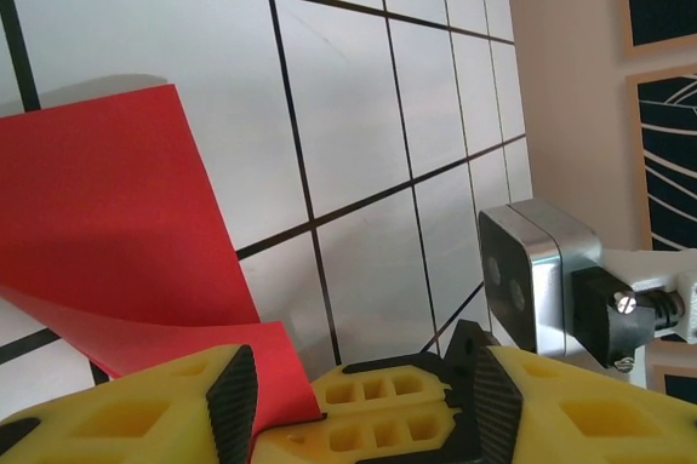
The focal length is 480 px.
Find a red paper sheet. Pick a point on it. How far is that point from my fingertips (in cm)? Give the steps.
Where the fingertips would meet: at (366, 367), depth ≈ 9.4 cm
Red paper sheet: at (101, 233), depth ≈ 12.9 cm
Forward = object depth - fingertip depth = 12.9 - 9.4 = 3.5 cm
Right of the fingertips ≈ -7.1 cm
Down from the fingertips ≈ -2.3 cm
Distance = sqrt(forward^2 + right^2 + down^2) = sqrt(3.5^2 + (-7.1)^2 + (-2.3)^2) = 8.2 cm
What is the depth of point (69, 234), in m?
0.122
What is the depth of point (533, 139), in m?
0.594
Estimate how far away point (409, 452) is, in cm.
13.9
